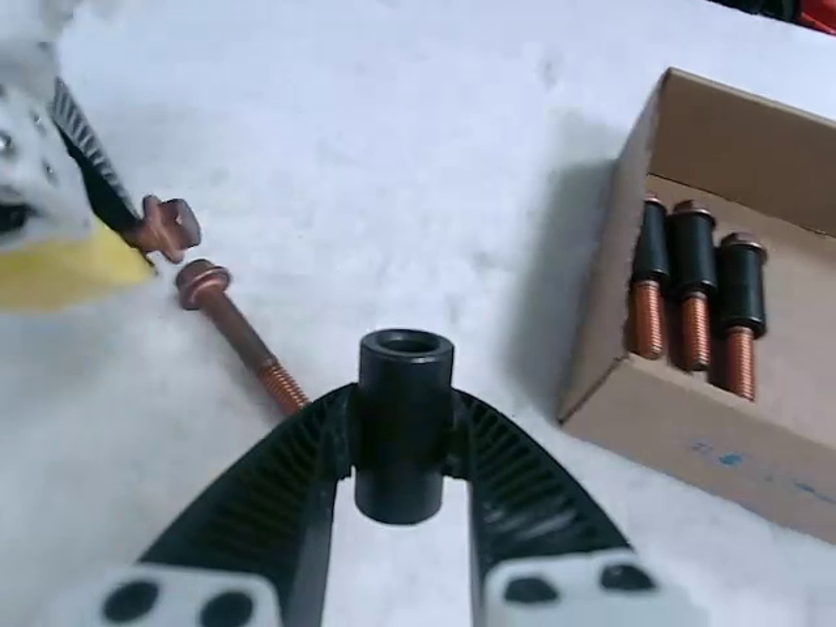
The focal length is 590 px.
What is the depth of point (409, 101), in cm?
28.4
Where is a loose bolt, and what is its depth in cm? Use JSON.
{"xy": [239, 329], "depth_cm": 19.9}
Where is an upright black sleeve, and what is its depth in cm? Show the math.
Position in the image: (405, 392)
Opposite edges: (406, 329), (410, 524)
Apparent size = √((410 - 406)² + (524 - 329)²) = 195 px
True size ≈ 4.2 cm
Distance = focal length × true size / apparent size = 590 × 4.2 / 195 = 12.7 cm
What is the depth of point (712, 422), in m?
0.168
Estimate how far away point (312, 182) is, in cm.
24.9
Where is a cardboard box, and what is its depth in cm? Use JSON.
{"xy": [627, 392], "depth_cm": 17.0}
